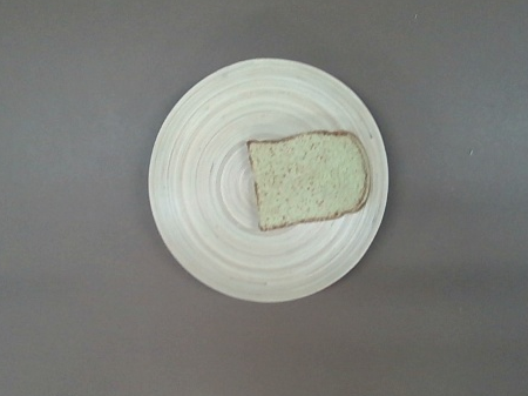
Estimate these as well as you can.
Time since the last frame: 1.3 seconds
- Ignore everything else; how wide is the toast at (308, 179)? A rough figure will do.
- 14 centimeters
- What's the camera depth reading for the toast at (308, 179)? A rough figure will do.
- 57 centimeters
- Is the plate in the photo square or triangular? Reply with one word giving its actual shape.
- Round
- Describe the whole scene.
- A pale round plate with faint circular rings sits on a plain grey-brown surface, seen from above. A single slice of bread with a brown crust and a pale, slightly greenish, speckled middle lies on the right part of the plate.
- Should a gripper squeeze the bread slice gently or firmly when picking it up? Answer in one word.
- Gently
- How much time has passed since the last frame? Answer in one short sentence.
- It has been 1.3 seconds since the last frame.
